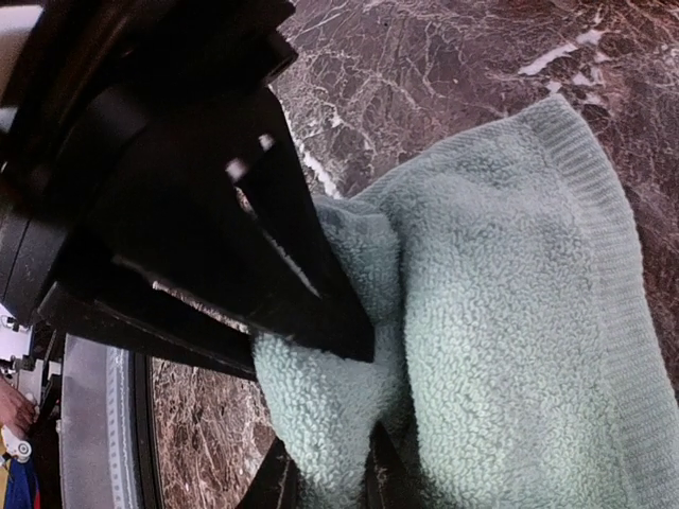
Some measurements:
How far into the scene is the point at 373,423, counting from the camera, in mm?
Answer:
79 millimeters
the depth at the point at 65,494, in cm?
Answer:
41.8 centimeters
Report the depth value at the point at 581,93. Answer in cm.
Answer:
9.4 centimeters
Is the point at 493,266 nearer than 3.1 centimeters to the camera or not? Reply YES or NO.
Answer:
NO
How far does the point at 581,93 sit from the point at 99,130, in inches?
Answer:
5.3 inches
